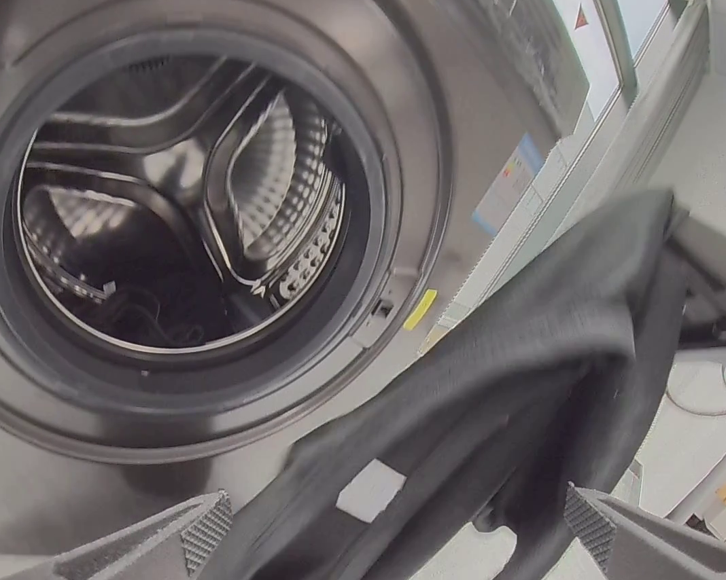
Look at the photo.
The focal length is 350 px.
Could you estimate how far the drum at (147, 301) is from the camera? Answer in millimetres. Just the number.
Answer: 362
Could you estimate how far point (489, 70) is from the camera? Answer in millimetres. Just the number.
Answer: 272
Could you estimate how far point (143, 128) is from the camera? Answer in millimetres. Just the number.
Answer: 397
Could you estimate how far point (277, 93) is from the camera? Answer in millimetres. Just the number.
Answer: 478
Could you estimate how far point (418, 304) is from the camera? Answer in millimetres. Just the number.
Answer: 396
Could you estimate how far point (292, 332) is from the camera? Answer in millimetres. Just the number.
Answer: 380
